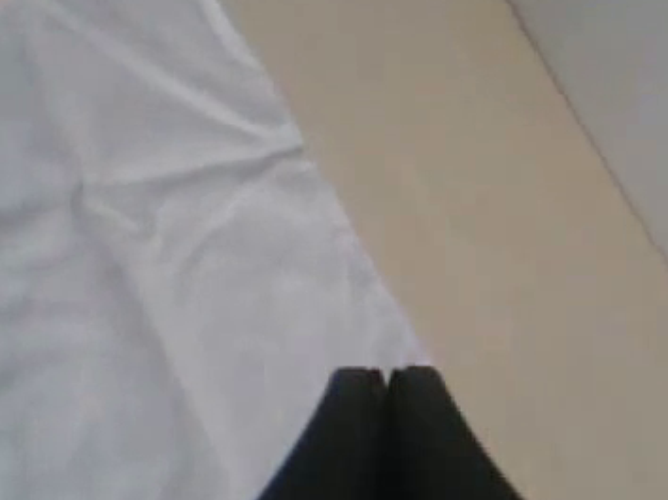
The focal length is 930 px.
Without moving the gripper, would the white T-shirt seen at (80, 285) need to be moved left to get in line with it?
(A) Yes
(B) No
B
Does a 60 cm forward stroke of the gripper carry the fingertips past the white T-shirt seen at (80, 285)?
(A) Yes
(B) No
A
